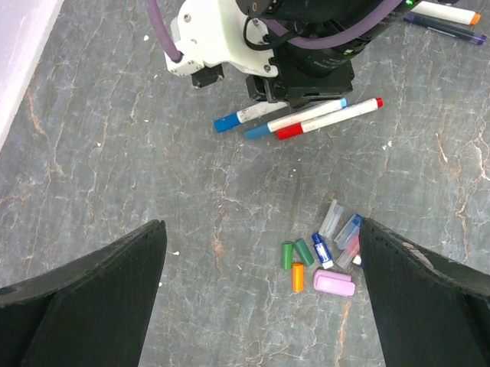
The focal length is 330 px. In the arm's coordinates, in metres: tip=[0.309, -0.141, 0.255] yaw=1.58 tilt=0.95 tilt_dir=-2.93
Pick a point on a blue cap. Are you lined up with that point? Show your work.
Blue cap: at (227, 122)
Where the gripper would land, going straight down: (319, 207)
Error right in the image ≈ -0.104 m
Error up in the image ≈ 0.101 m
Image right, in the arm's axes = (cos(yaw), sin(yaw)) = (cos(1.58), sin(1.58)) = (-0.009, 1.000)
Image up, in the arm's axes = (-sin(yaw), cos(yaw)) = (-1.000, -0.009)
Move = error right × image right + error up × image up = -0.104 × (-0.009, 1.000) + 0.101 × (-1.000, -0.009) = (-0.100, -0.105) m
Target = tip + move = (0.309, -0.141) + (-0.100, -0.105) = (0.209, -0.246) m
Length of the move = √((-0.100)² + (-0.105)²) = 0.145 m
Lined up (within 0.02 m)? 0.145 ≥ 0.02, so no
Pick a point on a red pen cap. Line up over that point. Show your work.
Red pen cap: at (292, 130)
Where the gripper would land, going straight down: (319, 207)
Error right in the image ≈ -0.028 m
Error up in the image ≈ 0.089 m
Image right, in the arm's axes = (cos(yaw), sin(yaw)) = (cos(1.58), sin(1.58)) = (-0.009, 1.000)
Image up, in the arm's axes = (-sin(yaw), cos(yaw)) = (-1.000, -0.009)
Move = error right × image right + error up × image up = -0.028 × (-0.009, 1.000) + 0.089 × (-1.000, -0.009) = (-0.089, -0.029) m
Target = tip + move = (0.309, -0.141) + (-0.089, -0.029) = (0.220, -0.170) m
Length of the move = √((-0.089)² + (-0.029)²) = 0.094 m
Lined up to begin with (within 0.02 m)? 0.094 ≥ 0.02, so no
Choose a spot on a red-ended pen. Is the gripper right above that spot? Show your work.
Red-ended pen: at (364, 107)
Where the gripper would land, going straight down: (319, 207)
Error right in the image ≈ 0.052 m
Error up in the image ≈ 0.111 m
Image right, in the arm's axes = (cos(yaw), sin(yaw)) = (cos(1.58), sin(1.58)) = (-0.009, 1.000)
Image up, in the arm's axes = (-sin(yaw), cos(yaw)) = (-1.000, -0.009)
Move = error right × image right + error up × image up = 0.052 × (-0.009, 1.000) + 0.111 × (-1.000, -0.009) = (-0.111, 0.051) m
Target = tip + move = (0.309, -0.141) + (-0.111, 0.051) = (0.198, -0.090) m
Length of the move = √((-0.111)² + 0.051²) = 0.122 m
Lined up (within 0.02 m)? 0.122 ≥ 0.02, so no
